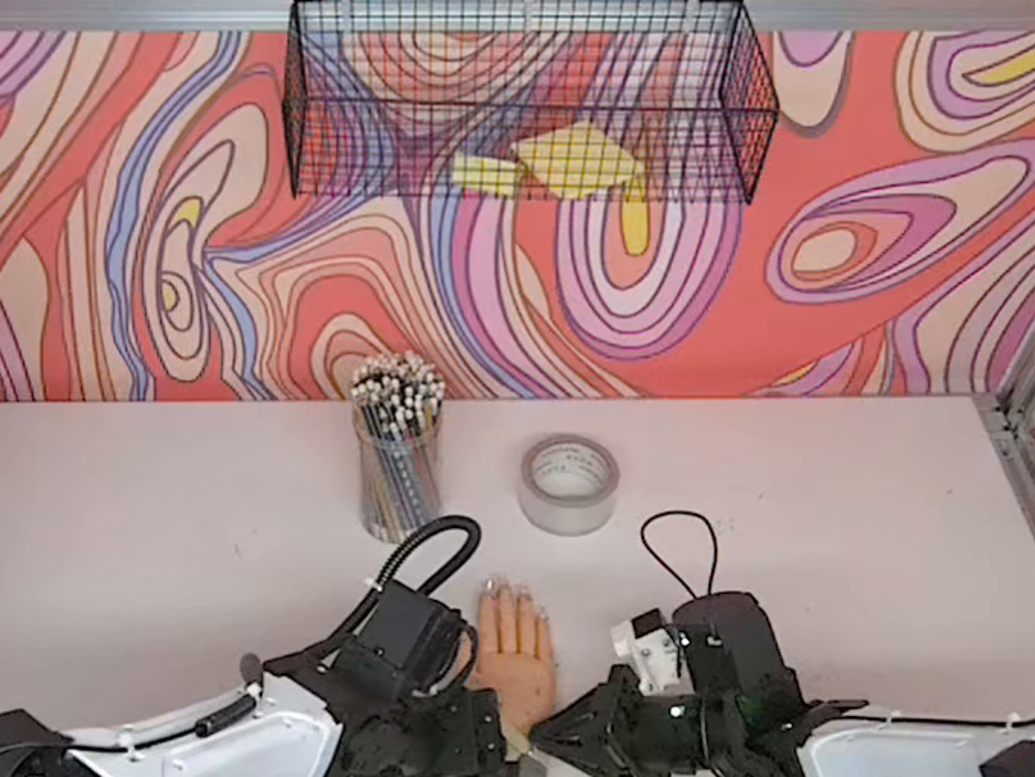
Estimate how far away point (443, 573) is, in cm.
83.7
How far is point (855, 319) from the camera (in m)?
1.196
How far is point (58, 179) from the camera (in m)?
1.055
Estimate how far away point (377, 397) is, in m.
0.978
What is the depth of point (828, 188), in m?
1.082
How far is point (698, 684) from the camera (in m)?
0.789
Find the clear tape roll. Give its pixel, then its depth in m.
(565, 483), 1.151 m
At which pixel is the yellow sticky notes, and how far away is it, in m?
(580, 162), 0.933 m
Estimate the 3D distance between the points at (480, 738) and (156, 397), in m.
0.617
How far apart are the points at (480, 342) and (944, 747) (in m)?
0.727
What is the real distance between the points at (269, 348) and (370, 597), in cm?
52.8
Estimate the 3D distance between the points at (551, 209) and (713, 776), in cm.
58.8
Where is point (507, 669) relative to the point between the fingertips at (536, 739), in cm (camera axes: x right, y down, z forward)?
-1.9, -4.7, 7.5
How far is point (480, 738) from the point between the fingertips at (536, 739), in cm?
9.2
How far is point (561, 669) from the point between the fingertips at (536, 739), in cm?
11.7
